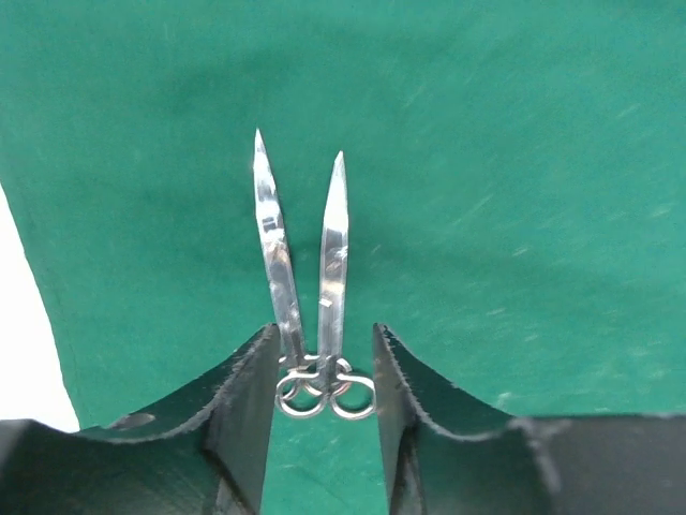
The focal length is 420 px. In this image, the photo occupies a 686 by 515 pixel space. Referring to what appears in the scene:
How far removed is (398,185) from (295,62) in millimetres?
62

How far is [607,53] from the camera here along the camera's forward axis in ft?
0.507

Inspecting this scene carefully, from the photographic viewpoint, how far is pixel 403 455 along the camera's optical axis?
7.9cm

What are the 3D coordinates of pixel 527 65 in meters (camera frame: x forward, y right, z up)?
(0.156, 0.067, 0.074)

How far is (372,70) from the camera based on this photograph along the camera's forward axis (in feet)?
0.513

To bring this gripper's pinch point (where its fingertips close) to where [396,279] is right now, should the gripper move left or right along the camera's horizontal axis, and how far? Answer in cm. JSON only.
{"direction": "right", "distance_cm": 2.9}

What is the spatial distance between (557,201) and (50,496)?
0.188 m

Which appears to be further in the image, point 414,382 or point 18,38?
point 18,38

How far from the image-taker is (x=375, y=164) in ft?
0.560

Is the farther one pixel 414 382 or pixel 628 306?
pixel 628 306

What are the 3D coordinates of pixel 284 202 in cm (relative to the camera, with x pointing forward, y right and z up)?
(17.7, -2.8, 2.5)

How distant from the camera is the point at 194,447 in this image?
61 mm

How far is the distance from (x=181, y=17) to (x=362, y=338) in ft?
0.501

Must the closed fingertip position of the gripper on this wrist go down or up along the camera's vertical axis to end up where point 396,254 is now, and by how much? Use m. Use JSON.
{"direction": "up", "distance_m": 0.027}

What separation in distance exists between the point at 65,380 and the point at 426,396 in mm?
212

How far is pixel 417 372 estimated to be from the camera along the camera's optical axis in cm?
9.8

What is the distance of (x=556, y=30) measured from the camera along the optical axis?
0.497 feet

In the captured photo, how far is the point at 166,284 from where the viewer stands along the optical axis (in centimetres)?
19.2

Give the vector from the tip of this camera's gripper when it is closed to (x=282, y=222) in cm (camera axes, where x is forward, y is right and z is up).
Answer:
(3.2, -2.1, 4.1)

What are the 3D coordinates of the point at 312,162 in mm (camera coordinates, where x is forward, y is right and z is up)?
(170, -15, 40)

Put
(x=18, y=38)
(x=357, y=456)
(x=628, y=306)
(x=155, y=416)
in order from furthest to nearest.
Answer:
(x=357, y=456) → (x=628, y=306) → (x=18, y=38) → (x=155, y=416)

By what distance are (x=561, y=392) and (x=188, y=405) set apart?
0.203 m

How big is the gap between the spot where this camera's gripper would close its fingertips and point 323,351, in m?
0.062

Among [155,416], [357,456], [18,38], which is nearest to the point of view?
[155,416]

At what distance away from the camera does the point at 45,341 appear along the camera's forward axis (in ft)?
0.676

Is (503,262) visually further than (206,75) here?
Yes

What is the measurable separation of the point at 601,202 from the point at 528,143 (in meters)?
0.043
